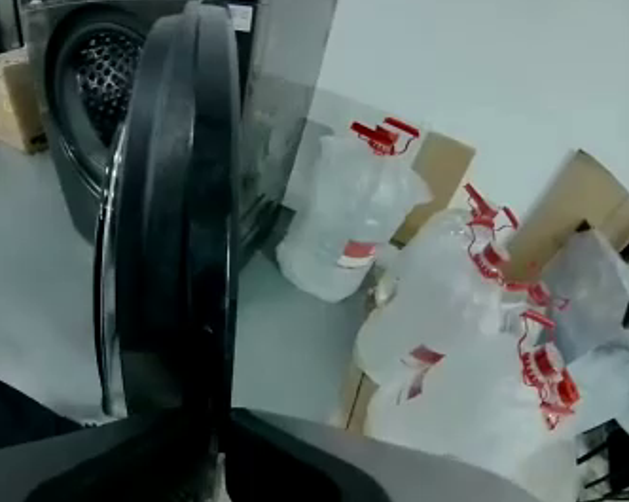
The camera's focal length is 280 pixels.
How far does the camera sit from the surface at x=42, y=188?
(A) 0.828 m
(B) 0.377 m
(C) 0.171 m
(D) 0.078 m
(A)
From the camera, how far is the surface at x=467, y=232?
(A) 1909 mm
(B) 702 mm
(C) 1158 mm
(B)
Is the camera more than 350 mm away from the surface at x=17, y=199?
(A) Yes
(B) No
(A)
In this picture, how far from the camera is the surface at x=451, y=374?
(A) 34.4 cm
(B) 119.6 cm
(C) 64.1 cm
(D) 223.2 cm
(C)
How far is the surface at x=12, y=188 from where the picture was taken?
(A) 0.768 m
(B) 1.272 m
(A)
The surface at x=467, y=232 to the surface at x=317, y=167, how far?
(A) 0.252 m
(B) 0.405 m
(B)
